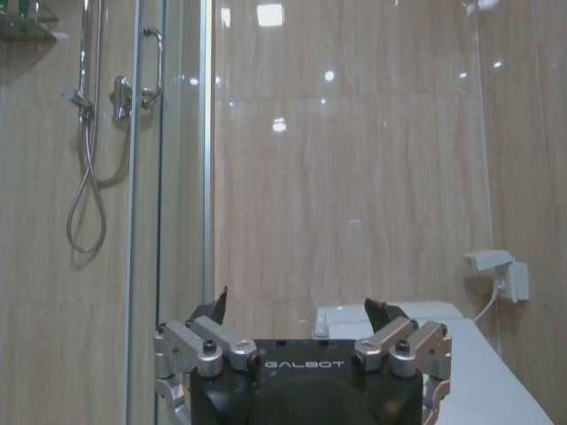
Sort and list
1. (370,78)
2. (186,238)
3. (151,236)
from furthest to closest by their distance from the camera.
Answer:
(370,78)
(186,238)
(151,236)

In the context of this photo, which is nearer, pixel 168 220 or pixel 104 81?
pixel 168 220

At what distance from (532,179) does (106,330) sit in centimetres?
148.8

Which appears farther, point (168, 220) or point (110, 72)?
point (110, 72)

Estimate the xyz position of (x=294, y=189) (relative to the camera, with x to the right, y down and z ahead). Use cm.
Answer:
(4.0, -8.0, 110.0)

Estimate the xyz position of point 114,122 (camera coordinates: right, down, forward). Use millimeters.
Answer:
(-665, -278, 1122)

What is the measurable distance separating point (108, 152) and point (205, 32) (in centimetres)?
51.5

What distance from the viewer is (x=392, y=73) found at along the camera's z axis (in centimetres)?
115.0

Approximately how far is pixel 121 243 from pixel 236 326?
46.8 cm

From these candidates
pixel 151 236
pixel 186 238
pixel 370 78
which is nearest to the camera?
pixel 151 236

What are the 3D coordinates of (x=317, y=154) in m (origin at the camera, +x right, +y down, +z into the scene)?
(0.131, -0.182, 1.116)

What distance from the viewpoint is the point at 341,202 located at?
108.1cm

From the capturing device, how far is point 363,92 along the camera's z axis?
3.758 feet

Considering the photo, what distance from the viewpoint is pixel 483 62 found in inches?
44.06

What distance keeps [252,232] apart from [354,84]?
606 mm

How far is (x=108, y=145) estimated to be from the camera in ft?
3.638

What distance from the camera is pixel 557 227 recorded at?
824 mm

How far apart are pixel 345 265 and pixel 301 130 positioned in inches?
16.88

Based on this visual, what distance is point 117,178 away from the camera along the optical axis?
3.578ft

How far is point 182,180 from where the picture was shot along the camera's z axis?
2.910ft

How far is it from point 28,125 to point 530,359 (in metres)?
1.948

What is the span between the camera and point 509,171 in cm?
100.5

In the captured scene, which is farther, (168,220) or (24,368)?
(24,368)
